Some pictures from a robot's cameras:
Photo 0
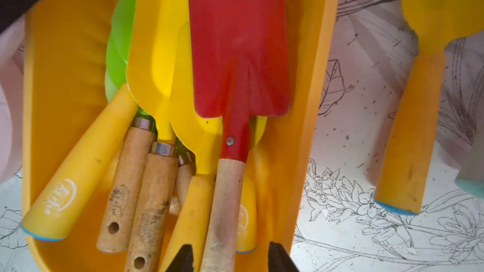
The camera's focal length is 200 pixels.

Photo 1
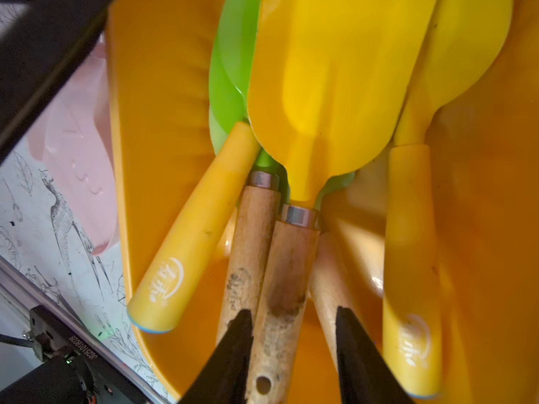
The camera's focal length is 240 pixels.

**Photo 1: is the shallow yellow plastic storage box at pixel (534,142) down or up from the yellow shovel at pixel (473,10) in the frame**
down

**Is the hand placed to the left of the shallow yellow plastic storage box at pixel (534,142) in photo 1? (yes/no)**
yes

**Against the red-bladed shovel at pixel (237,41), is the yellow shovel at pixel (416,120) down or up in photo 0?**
down

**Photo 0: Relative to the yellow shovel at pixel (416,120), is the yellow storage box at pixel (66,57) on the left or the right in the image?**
left

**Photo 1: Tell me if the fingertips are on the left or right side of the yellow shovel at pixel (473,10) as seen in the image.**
left

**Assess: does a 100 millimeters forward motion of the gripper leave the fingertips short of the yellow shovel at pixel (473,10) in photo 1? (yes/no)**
no

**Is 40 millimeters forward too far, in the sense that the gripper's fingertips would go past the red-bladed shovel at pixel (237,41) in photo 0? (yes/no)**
no

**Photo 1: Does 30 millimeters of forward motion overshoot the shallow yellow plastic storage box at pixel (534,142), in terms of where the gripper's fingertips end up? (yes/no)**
yes

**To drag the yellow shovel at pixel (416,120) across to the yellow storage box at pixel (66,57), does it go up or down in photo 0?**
up

